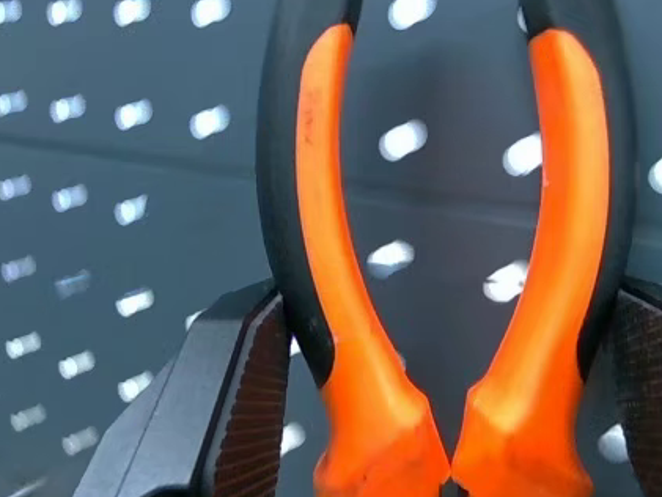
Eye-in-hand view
Input: Compute the depth of the spot at (16, 35) in camera coordinates. Reply in plain English.
Output: Estimated at 17.6 cm.
Input: how far away is the spot at (447, 269) from the spot at (514, 238)
Reply in plain English.
Output: Best guess: 1.5 cm.
Input: Compare the spot at (658, 360) with the spot at (514, 238): which one is closer to the camera? Reply in plain English.
Output: The spot at (658, 360) is in front.
Input: Along the viewing direction, how far away is the spot at (475, 403)? Reply in plain English.
Output: 8.5 cm from the camera.
